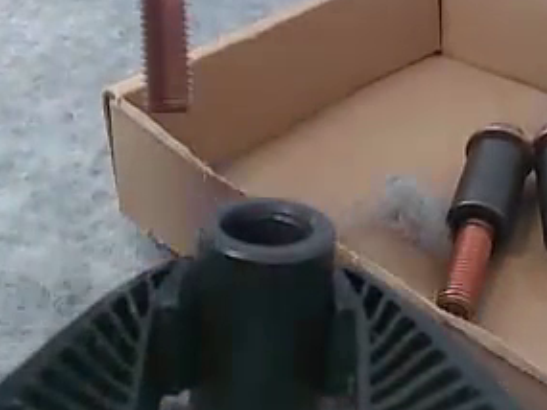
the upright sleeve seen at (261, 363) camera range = 112 millimetres
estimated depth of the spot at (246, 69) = 253 millimetres
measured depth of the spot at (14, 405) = 91 millimetres
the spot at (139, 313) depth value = 110 millimetres
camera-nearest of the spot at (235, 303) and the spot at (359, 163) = the spot at (235, 303)
